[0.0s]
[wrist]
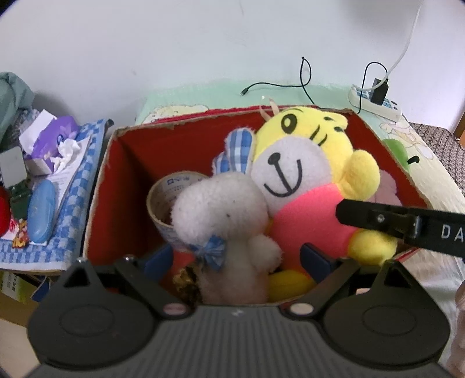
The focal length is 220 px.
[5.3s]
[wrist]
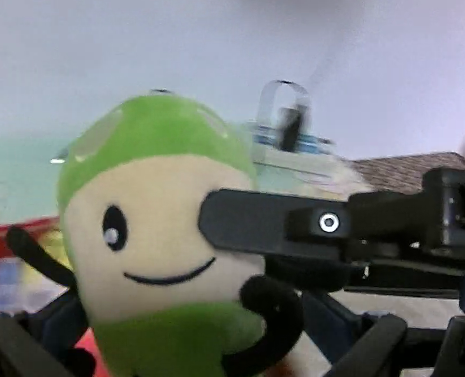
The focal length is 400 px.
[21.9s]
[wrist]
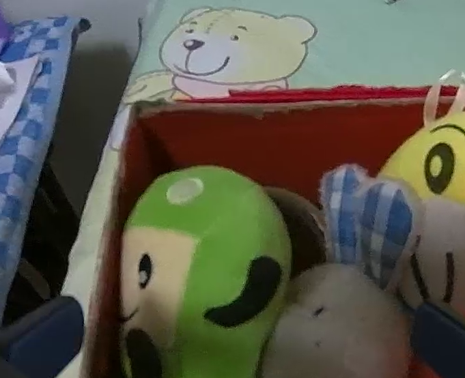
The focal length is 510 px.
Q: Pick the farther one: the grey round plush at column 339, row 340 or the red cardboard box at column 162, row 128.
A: From the camera's viewpoint, the farther of the grey round plush at column 339, row 340 and the red cardboard box at column 162, row 128 is the red cardboard box.
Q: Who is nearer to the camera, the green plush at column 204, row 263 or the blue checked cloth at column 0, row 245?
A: Out of the green plush at column 204, row 263 and the blue checked cloth at column 0, row 245, closest to the camera is the green plush.
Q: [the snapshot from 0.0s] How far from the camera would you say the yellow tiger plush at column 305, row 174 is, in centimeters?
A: Seen from the camera, the yellow tiger plush at column 305, row 174 lies at a depth of 16.3 centimetres.
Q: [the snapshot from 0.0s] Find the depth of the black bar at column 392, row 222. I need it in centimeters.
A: Relative to the camera, the black bar at column 392, row 222 sits at a depth of 10.2 centimetres.
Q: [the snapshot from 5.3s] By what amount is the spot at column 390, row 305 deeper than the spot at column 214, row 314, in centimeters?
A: Relative to the spot at column 214, row 314, the spot at column 390, row 305 is further back by 34.6 centimetres.
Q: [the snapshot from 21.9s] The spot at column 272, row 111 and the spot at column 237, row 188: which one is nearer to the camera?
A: For the spot at column 272, row 111 versus the spot at column 237, row 188, closer to the camera is the spot at column 237, row 188.
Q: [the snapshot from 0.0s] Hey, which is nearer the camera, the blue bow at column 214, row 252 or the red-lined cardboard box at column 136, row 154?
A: In the depth comparison of the blue bow at column 214, row 252 and the red-lined cardboard box at column 136, row 154, the closer one is the blue bow.
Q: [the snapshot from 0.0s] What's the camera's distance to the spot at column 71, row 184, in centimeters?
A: The spot at column 71, row 184 sits 33.2 centimetres from the camera.
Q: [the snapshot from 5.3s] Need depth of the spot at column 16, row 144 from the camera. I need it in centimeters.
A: Looking through the camera, the spot at column 16, row 144 is about 61.1 centimetres away.
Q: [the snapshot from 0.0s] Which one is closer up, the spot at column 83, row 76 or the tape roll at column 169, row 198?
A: Checking the spot at column 83, row 76 against the tape roll at column 169, row 198, the one with less depth is the tape roll at column 169, row 198.
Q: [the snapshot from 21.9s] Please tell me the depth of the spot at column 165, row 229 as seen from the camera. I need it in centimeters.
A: The spot at column 165, row 229 sits 19.6 centimetres from the camera.
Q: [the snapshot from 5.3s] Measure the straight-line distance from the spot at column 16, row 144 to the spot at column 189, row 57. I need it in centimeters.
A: As the crow flies, the spot at column 16, row 144 to the spot at column 189, row 57 is 34.1 centimetres.
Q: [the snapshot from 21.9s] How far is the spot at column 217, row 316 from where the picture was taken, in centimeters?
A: The spot at column 217, row 316 sits 17.8 centimetres from the camera.
